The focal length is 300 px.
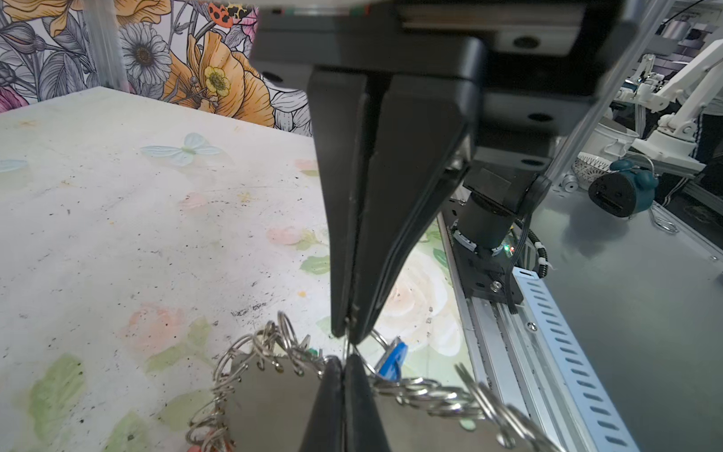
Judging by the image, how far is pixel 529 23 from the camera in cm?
6.9

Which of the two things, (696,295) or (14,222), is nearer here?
(14,222)

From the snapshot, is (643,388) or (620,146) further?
(620,146)

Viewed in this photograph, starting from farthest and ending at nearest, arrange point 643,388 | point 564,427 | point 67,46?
point 67,46
point 643,388
point 564,427

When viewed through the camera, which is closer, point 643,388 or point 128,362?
point 128,362

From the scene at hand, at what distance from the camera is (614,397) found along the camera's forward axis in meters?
0.31

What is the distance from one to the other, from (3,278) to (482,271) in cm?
48.3

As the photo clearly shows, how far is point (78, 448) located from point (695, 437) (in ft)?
1.60

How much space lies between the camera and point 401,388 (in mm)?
96

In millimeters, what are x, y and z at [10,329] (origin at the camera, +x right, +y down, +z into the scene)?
(-269, 74, 219)

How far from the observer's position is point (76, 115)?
47.3 cm

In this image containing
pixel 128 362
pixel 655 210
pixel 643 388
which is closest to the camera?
pixel 128 362

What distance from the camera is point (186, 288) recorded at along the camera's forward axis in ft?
0.93

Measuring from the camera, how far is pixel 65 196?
0.33 metres

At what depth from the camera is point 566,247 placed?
49.9cm

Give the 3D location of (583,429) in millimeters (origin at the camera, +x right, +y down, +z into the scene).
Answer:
(186, 159, 275)

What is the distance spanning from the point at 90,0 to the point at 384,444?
86.7cm

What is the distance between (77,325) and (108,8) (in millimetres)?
668

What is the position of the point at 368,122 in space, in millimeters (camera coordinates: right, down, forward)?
(2, -27, 82)

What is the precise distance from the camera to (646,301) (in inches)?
17.28

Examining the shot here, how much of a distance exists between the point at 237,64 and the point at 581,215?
75.6 centimetres

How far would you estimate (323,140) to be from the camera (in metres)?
0.09

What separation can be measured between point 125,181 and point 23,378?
9.80 inches
